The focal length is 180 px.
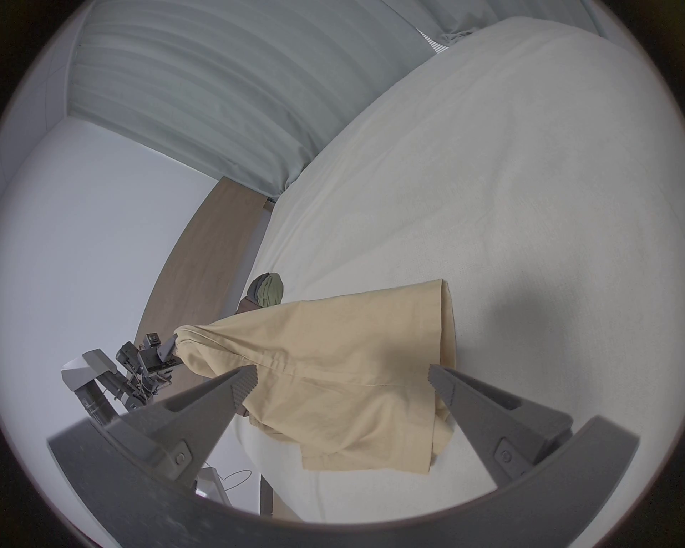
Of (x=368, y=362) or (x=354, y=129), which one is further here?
(x=354, y=129)

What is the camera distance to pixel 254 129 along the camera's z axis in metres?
0.892

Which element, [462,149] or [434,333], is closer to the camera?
[434,333]

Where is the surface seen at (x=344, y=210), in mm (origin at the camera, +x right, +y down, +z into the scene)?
(6, -151, 422)

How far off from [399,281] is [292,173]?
125.4cm

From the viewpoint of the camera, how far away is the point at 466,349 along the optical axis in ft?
0.458

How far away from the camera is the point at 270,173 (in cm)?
117.6

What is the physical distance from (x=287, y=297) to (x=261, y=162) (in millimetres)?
1117

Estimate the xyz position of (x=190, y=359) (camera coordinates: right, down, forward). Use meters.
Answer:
(-0.260, 0.145, 0.244)

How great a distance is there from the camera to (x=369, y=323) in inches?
8.18

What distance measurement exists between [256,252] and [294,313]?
3.422 ft

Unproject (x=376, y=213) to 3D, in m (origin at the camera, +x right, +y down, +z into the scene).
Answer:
(0.063, -0.111, 0.321)

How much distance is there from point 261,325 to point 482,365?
0.986 feet

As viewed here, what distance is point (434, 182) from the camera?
241 millimetres

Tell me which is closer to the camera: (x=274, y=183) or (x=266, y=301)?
(x=266, y=301)

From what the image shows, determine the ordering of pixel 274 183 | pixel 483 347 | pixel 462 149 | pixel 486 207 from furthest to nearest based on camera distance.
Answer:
1. pixel 274 183
2. pixel 462 149
3. pixel 486 207
4. pixel 483 347

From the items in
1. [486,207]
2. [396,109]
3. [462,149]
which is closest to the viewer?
[486,207]

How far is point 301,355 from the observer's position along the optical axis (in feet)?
0.835

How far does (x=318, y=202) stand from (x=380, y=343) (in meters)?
0.524

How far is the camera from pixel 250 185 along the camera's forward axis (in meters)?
1.231

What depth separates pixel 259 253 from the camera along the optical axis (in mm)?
1035

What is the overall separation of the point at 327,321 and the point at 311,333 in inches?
1.40

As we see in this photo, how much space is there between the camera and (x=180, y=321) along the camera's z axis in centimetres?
73.8
